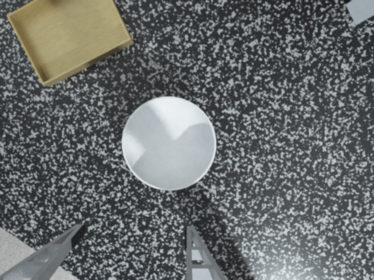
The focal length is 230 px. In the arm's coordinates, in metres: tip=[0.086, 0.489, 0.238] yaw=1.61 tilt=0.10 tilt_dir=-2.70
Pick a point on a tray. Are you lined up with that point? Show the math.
Tray: at (68, 35)
Going straight down, the gripper lands at: (175, 154)
Offset right in the picture ~ -0.210 m
Offset up in the picture ~ 0.228 m
Picture right, in the arm's axes = (cos(yaw), sin(yaw)) = (cos(1.61), sin(1.61)) = (-0.039, 0.999)
Picture up, in the arm's axes = (-sin(yaw), cos(yaw)) = (-0.999, -0.039)
Move = offset right * picture right + offset up * picture up = -0.210 * (-0.039, 0.999) + 0.228 * (-0.999, -0.039) = (-0.220, -0.219) m
Goal = tip + move = (0.086, 0.489) + (-0.220, -0.219) = (-0.134, 0.270) m
Length of the move = sqrt((-0.220)**2 + (-0.219)**2) = 0.310 m
Lined up (within 0.02 m)? 0.310 >= 0.02, so no
